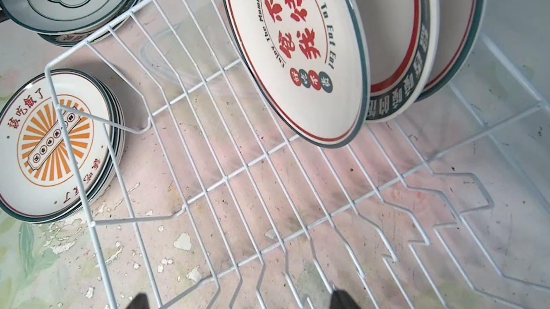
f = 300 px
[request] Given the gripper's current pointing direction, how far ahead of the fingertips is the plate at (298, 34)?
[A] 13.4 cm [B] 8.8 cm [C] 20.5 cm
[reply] [C] 20.5 cm
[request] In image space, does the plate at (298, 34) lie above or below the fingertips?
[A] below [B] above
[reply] [B] above
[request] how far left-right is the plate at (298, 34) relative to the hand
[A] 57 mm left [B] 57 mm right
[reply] [B] 57 mm right
